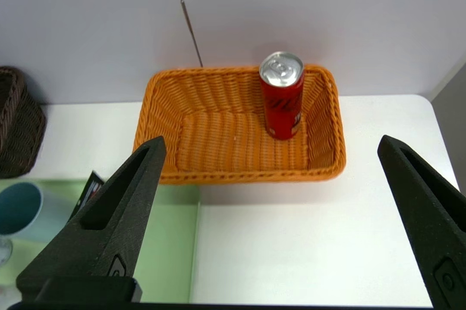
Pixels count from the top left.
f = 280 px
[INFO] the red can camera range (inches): 14
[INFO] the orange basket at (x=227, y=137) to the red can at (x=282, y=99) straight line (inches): 6
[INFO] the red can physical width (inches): 2
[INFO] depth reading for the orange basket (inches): 19
